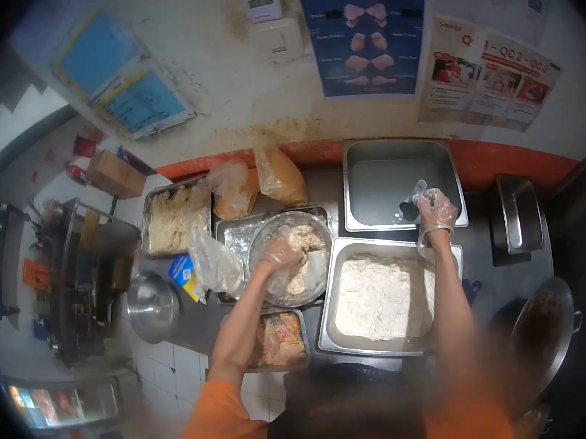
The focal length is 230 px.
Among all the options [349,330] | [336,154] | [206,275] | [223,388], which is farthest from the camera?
[336,154]

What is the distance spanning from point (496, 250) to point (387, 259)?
1.867 ft

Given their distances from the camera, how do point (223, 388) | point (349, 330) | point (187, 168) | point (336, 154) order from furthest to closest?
point (187, 168) > point (336, 154) > point (349, 330) > point (223, 388)

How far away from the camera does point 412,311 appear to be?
51.4cm

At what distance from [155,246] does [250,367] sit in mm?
580

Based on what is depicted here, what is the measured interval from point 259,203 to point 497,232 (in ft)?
3.222

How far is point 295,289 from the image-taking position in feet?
1.974

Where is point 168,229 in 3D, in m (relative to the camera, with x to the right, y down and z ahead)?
(-0.461, 0.036, 0.744)

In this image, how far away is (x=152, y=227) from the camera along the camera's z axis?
0.804 metres

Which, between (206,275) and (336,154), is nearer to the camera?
(206,275)

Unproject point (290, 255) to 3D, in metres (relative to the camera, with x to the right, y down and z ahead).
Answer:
(-0.005, 0.083, 0.520)

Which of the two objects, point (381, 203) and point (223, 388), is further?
point (381, 203)

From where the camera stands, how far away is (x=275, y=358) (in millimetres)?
558

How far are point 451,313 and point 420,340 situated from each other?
0.234m

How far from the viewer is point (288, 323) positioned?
590 mm

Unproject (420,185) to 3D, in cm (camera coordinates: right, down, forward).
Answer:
(29.8, -8.0, 46.4)

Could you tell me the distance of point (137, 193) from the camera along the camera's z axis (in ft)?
7.914

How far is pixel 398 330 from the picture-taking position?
19.57 inches

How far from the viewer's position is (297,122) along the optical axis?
1.747 feet

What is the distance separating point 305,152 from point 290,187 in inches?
4.43

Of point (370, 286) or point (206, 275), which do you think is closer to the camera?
point (206, 275)

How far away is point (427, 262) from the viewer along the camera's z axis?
0.544 meters

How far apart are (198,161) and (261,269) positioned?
46.3 cm
